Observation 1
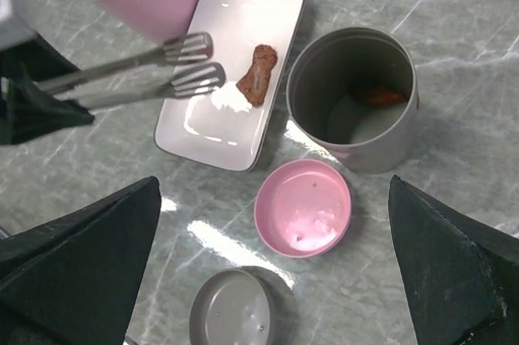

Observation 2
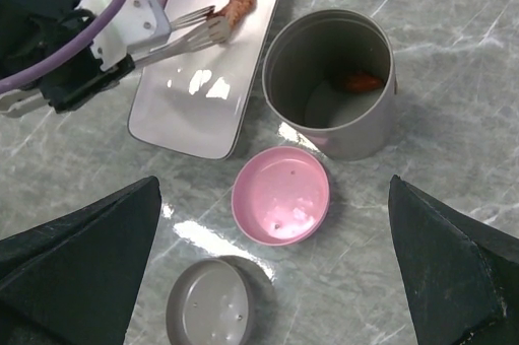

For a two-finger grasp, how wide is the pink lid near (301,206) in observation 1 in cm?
About 11.3 cm, judging by the image.
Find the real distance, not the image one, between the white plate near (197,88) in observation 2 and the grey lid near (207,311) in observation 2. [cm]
Straight line: 26.9 cm.
